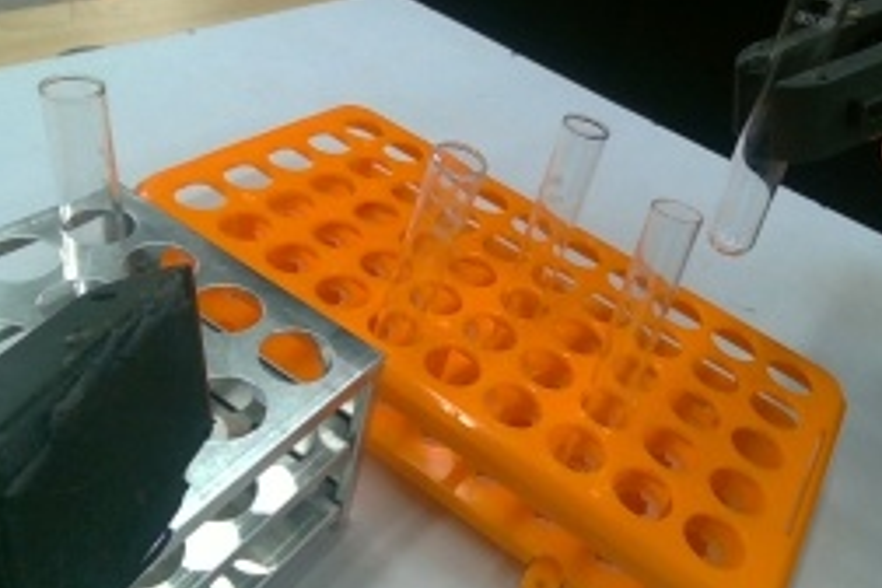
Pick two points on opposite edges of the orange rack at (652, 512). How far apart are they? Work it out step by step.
True span ≈ 23.9 cm
Opposite edges: (149, 181), (798, 555)
Span in the image = √((798 - 149)² + (555 - 181)²) = 749 px
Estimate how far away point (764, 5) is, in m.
1.04
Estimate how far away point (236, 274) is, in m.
0.20
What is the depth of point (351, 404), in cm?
20.6
